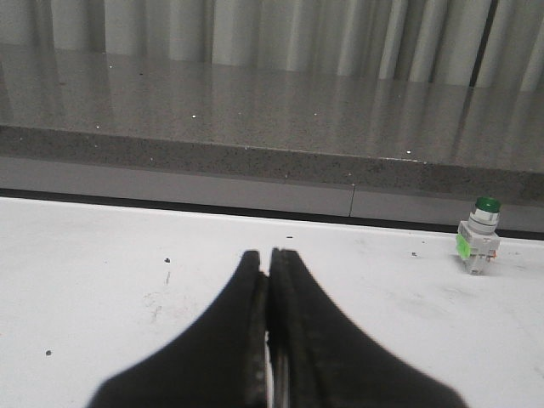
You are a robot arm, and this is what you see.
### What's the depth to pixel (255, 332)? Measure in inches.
Around 3.2 inches

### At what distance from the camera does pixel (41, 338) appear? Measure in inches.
Around 12.9 inches

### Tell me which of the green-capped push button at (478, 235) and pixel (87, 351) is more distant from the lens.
The green-capped push button at (478, 235)

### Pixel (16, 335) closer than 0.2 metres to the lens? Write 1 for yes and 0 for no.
0

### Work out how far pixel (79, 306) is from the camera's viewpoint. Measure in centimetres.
Around 36.5 centimetres

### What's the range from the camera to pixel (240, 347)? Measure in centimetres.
Around 7.0 centimetres

